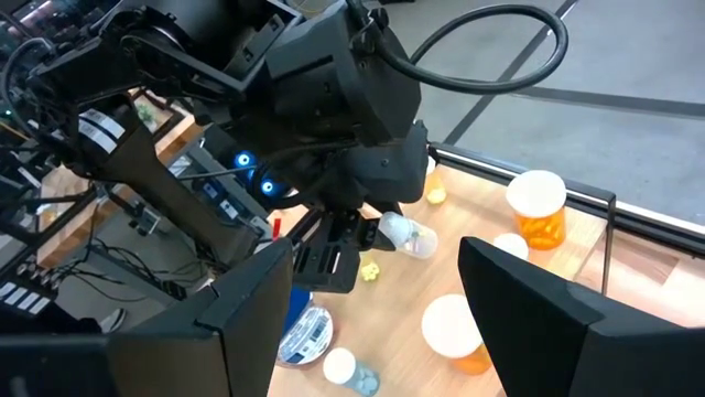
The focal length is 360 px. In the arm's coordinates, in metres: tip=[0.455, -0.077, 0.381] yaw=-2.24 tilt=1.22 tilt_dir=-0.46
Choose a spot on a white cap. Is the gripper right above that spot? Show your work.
White cap: at (448, 326)
Going straight down, the gripper lands: below the image
Gap right in the image ~ -0.023 m
Gap up in the image ~ 0.055 m
Image right, in the arm's axes = (cos(yaw), sin(yaw)) = (cos(-2.24), sin(-2.24)) = (-0.620, -0.784)
Image up, in the arm's axes = (-sin(yaw), cos(yaw)) = (0.784, -0.620)
Move = gap right * image right + gap up * image up = -0.023 * (-0.620, -0.784) + 0.055 * (0.784, -0.620) = (0.057, -0.016) m
Goal = tip + move = (0.455, -0.077) + (0.057, -0.016) = (0.512, -0.093) m
Length of the move = sqrt(0.057**2 + (-0.016)**2) = 0.059 m
Lined up (within 0.02 m)? 0.059 >= 0.02, so no
